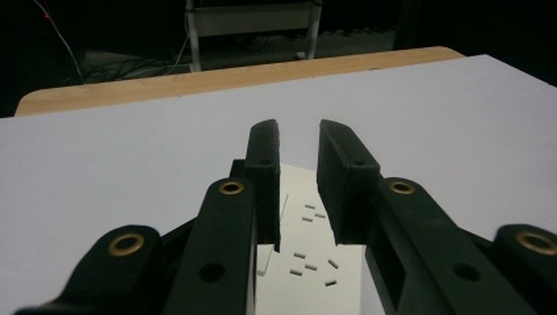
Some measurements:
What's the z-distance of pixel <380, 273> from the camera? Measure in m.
approx. 0.074 m

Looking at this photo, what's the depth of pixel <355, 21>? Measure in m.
approx. 2.399 m

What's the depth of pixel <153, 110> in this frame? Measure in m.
approx. 0.359 m

